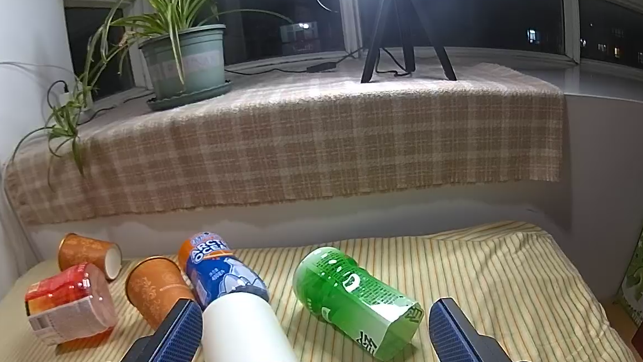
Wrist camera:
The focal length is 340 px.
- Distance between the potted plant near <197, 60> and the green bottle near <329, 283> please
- Around 385 mm.
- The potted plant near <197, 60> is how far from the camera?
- Around 460 mm.
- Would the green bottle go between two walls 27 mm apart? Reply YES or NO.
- NO.
